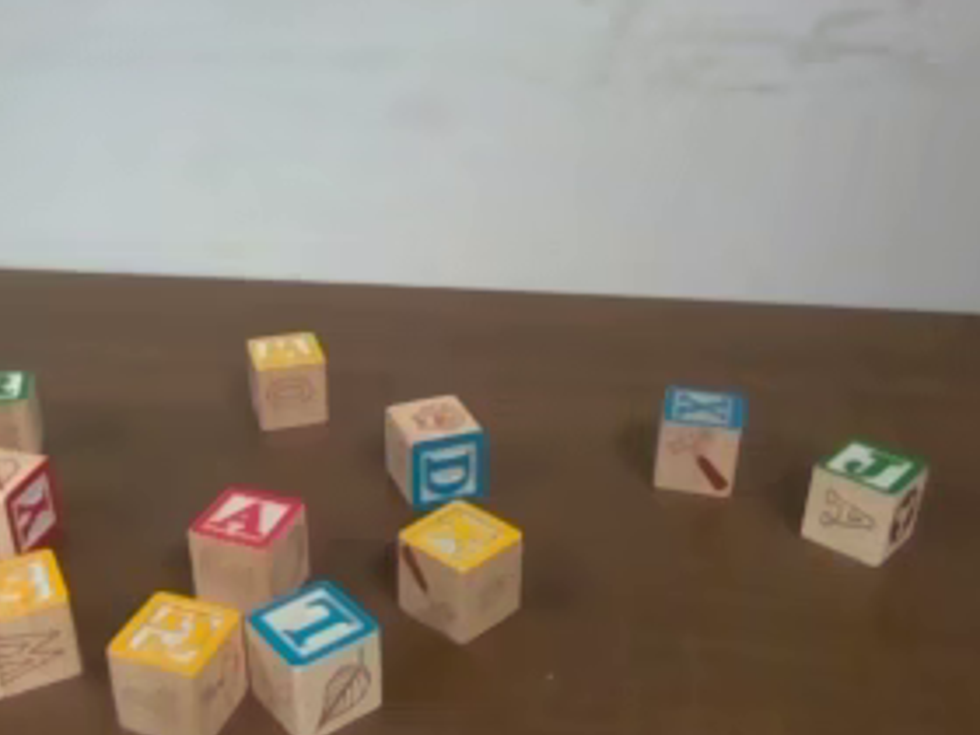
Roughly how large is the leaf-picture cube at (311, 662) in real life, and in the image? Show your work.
Real size ≈ 4.2 cm
Endpoints: (253, 690), (377, 633)
Size in the image = sqrt((377 - 253)^2 + (690 - 633)^2) = 136 px
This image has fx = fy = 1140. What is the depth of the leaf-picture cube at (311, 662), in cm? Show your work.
Distance = focal length * real size / size in the image = 1140 * 4.2 / 136 = 35.2 cm
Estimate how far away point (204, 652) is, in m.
0.329
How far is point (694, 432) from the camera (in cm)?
44.9
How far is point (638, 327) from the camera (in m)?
0.598
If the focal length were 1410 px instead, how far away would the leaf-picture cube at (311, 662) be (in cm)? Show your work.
Distance = focal length * real size / size in the image = 1410 * 4.2 / 136 = 43.5 cm
